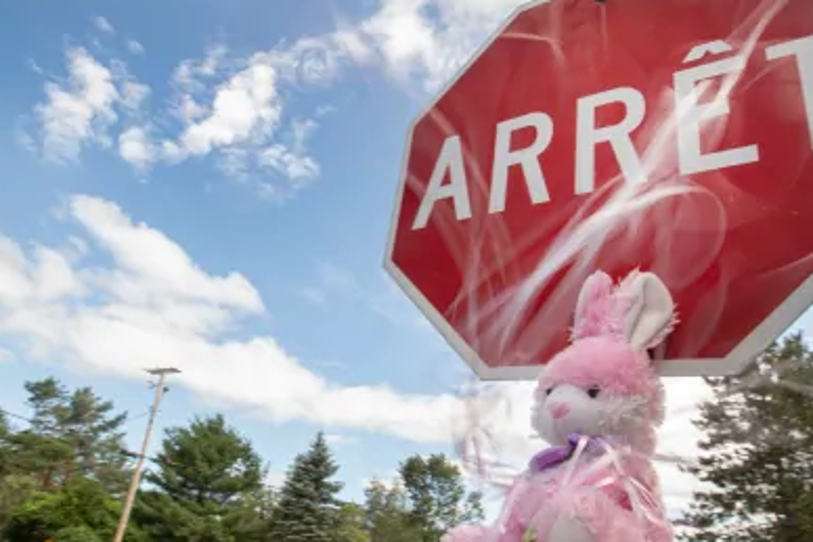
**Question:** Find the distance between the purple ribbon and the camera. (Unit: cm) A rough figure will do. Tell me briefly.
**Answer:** 68 cm.

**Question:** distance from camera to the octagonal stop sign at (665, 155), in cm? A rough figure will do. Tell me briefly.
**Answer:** That's 74 cm.

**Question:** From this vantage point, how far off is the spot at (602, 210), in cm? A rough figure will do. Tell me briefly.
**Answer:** Its depth is about 76 cm.

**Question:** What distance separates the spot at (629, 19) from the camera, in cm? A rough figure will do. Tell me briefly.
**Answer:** Maybe 84 cm.

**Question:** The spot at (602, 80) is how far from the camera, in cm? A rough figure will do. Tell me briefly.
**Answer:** Roughly 82 cm.

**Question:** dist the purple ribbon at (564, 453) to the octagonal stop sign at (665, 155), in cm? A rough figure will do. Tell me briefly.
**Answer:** Just about 33 cm.

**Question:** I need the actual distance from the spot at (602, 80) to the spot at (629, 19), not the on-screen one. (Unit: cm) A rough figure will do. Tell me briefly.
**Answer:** About 9 cm, straight-line.

